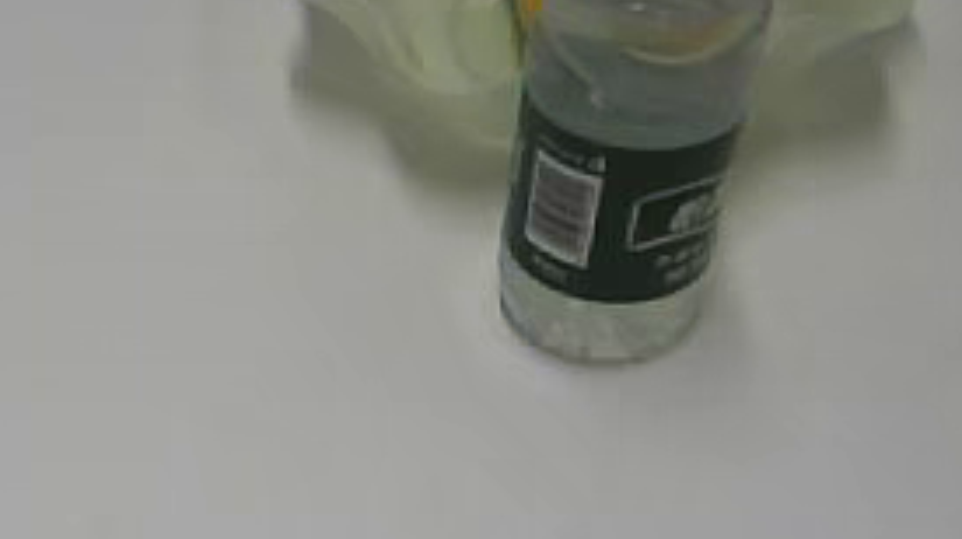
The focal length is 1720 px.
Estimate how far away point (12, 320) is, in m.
0.504
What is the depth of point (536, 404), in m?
0.477
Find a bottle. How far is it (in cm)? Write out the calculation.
Pixel: (648, 29)
Edges: (540, 14), (755, 64)
Size in the image = √((755 − 540)² + (64 − 14)²) = 221 px
Real size ≈ 5.4 cm
Distance = focal length × real size / size in the image = 1720 × 5.4 / 221 = 42.0 cm
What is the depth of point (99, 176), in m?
0.549
